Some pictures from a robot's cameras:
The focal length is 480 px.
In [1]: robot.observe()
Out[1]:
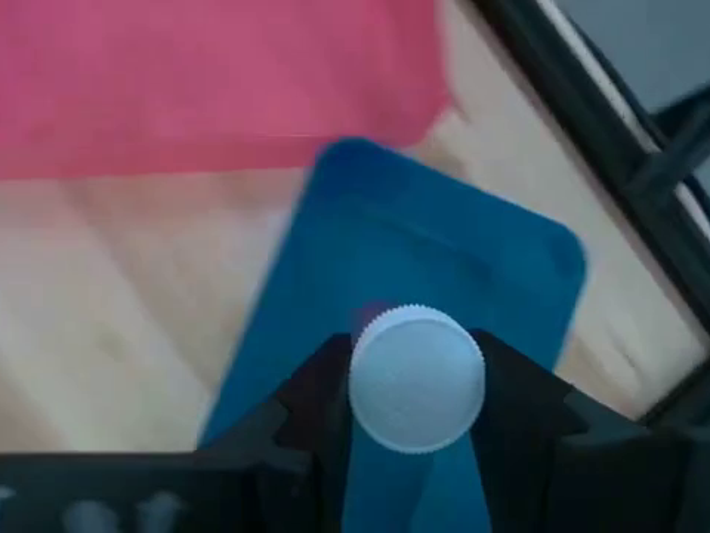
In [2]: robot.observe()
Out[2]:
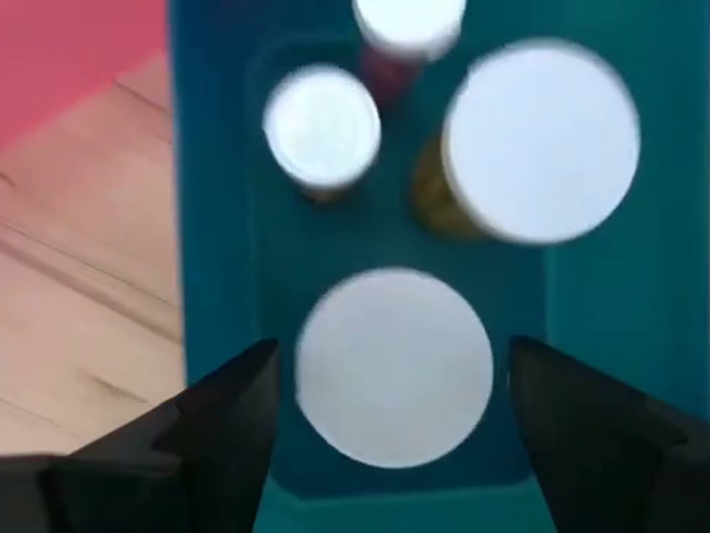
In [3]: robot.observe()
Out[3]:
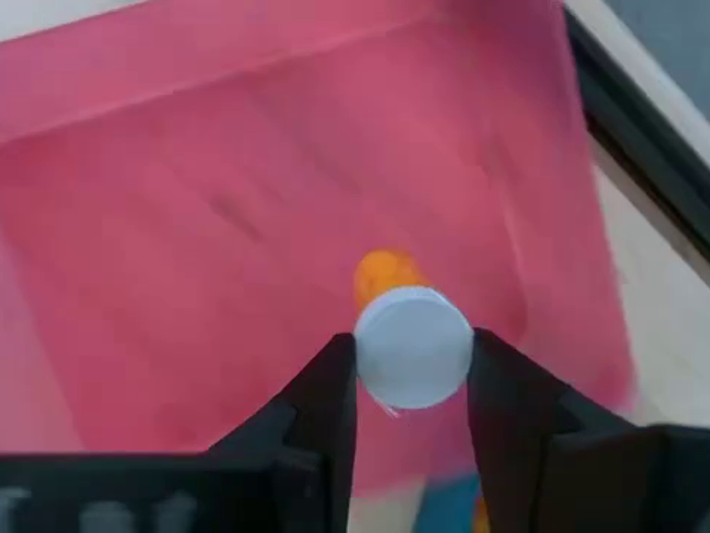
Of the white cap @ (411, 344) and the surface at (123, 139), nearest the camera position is the white cap @ (411, 344).
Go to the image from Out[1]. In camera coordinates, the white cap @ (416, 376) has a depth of 0.08 m.
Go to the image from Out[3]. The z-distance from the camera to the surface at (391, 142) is 0.23 m.
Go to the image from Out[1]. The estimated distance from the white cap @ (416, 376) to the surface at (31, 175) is 0.24 m.
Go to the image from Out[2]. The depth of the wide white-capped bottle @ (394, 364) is 0.11 m.
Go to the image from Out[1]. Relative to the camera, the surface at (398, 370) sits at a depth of 0.08 m.
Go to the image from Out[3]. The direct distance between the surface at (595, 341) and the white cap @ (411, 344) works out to 0.13 m.
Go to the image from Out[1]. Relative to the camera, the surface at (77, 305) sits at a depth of 0.24 m.
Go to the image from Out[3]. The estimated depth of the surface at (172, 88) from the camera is 0.22 m.
